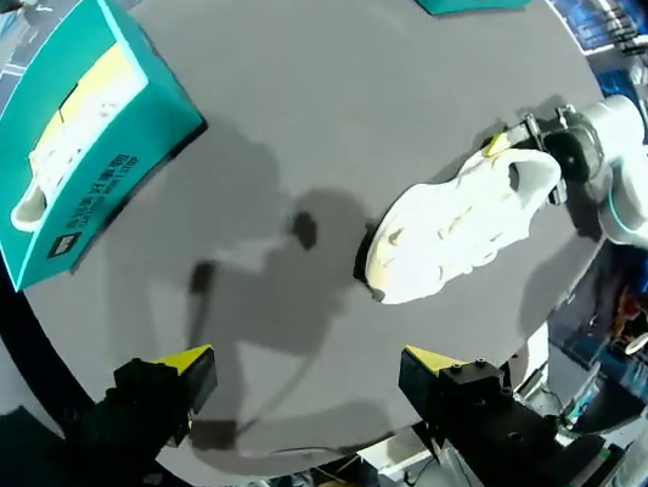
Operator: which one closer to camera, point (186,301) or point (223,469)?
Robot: point (186,301)
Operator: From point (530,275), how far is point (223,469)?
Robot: 77.4 centimeters
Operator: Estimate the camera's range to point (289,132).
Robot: 29.5 centimeters
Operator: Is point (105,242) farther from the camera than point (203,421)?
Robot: no
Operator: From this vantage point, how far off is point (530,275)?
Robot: 35.6 centimeters
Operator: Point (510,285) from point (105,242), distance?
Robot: 66.9 centimeters
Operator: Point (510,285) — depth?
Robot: 35.5 centimeters
